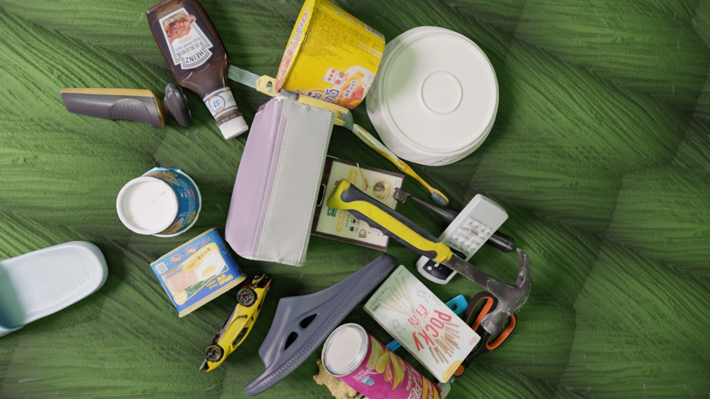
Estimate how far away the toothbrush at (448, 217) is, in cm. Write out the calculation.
Opposite edges: (394, 190), (514, 247)
Real size parallel to the image plane ~ 19.3 cm
Apparent size = sqrt((514 - 394)**2 + (247 - 190)**2) = 133 px
Focal length ~ 510 px
Depth = focal length * real size / apparent size = 510 * 19.3 / 133 = 74.0 cm
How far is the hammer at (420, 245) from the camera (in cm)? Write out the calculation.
Opposite edges: (345, 179), (514, 314)
Real size parallel to the image plane ~ 29.7 cm
Apparent size = sqrt((514 - 345)**2 + (314 - 179)**2) = 216 px
Depth = focal length * real size / apparent size = 510 * 29.7 / 216 = 70.1 cm
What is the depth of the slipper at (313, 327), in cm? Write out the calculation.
Opposite edges: (383, 254), (247, 394)
Real size parallel to the image plane ~ 27.2 cm
Apparent size = sqrt((383 - 247)**2 + (394 - 254)**2) = 195 px
Depth = focal length * real size / apparent size = 510 * 27.2 / 195 = 71.1 cm
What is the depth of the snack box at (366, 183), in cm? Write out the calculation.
Opposite edges: (365, 165), (347, 242)
Real size parallel to the image plane ~ 11.3 cm
Apparent size = sqrt((365 - 347)**2 + (242 - 165)**2) = 79 px
Depth = focal length * real size / apparent size = 510 * 11.3 / 79 = 72.9 cm
